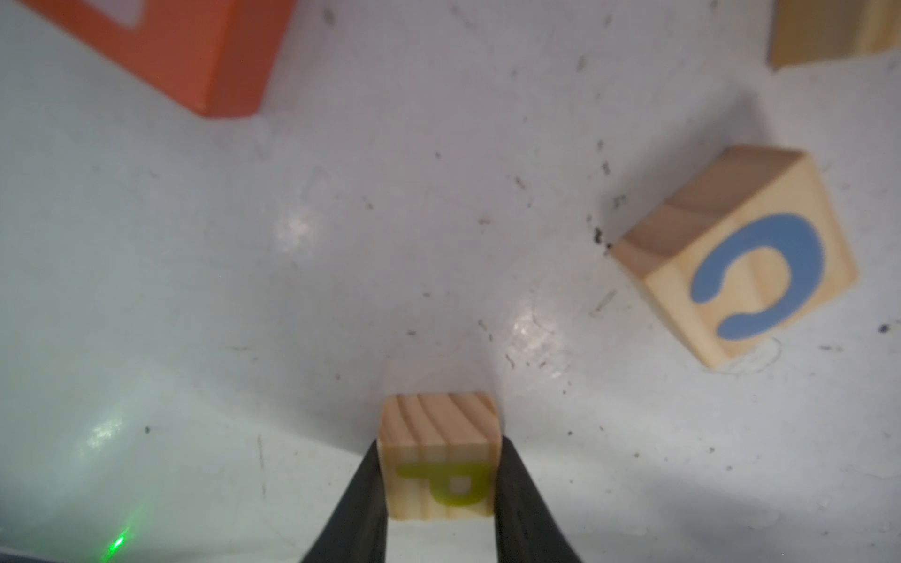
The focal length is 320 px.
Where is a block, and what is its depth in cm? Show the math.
Pixel: (736, 256)
Opposite edges: (692, 180), (797, 319)
Span in the image = sqrt((797 - 692)^2 + (319 - 180)^2) = 174 px
Real span ≈ 3.2 cm
Distance = focal length * real span / span in the image = 320 * 3.2 / 174 = 5.9 cm
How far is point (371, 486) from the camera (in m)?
0.075
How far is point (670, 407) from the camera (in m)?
0.092
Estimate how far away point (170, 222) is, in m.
0.065
